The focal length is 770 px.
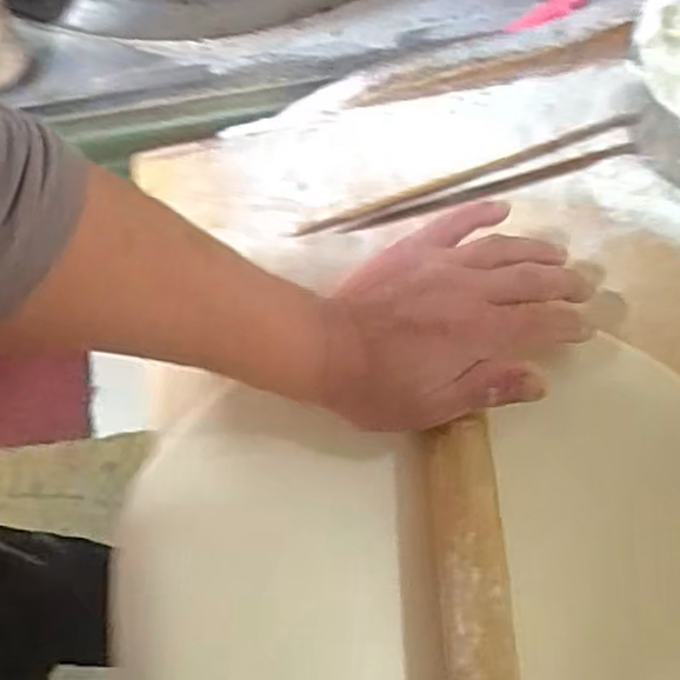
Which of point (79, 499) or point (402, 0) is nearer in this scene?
point (402, 0)

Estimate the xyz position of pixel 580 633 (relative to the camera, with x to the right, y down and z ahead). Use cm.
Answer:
(12.9, 15.6, 40.9)

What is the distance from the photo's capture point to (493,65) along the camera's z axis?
49.3 centimetres

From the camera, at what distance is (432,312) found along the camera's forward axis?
0.389 meters

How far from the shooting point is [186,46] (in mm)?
562

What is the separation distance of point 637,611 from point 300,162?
33.4cm

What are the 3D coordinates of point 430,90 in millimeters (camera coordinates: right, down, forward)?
(60, -166, 504)

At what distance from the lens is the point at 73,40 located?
22.46 inches

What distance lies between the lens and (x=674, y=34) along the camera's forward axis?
43.3 centimetres

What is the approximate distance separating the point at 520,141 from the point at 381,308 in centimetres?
18.1

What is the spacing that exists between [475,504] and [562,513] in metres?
0.076

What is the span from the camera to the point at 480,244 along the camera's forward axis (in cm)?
41.3

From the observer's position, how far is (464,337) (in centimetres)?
38.3

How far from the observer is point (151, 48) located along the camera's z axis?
1.847 ft

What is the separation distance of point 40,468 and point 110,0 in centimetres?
92.8

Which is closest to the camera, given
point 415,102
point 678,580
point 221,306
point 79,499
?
point 221,306

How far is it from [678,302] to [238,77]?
1.090 ft

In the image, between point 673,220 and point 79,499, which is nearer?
point 673,220

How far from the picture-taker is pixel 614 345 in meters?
0.437

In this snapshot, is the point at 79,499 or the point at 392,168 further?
the point at 79,499

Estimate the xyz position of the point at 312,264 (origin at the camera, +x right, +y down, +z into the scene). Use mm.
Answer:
(-17, -48, 488)

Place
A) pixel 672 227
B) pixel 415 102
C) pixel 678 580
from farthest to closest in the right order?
pixel 415 102 → pixel 672 227 → pixel 678 580

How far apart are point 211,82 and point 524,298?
0.284m
